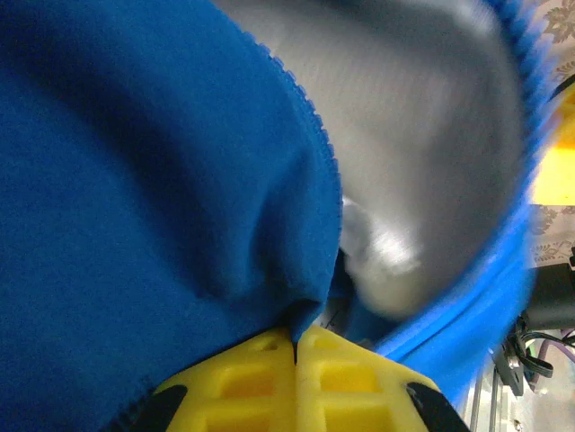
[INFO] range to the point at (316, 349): 3.0 inches
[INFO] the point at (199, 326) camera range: 3.4 inches
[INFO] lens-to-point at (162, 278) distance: 3.4 inches
